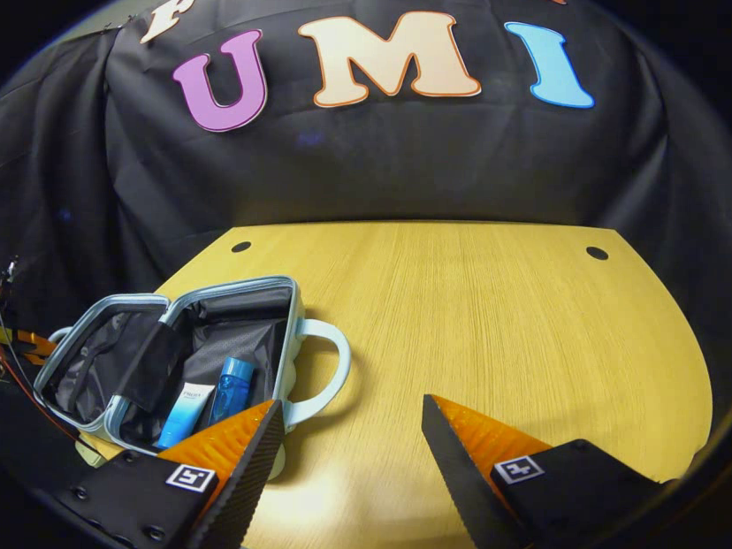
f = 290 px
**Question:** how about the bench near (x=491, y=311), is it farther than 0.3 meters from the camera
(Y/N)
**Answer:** Y

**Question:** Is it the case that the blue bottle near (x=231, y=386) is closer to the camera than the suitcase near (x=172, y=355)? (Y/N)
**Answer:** Y

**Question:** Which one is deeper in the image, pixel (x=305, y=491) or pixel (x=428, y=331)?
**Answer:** Pixel (x=428, y=331)

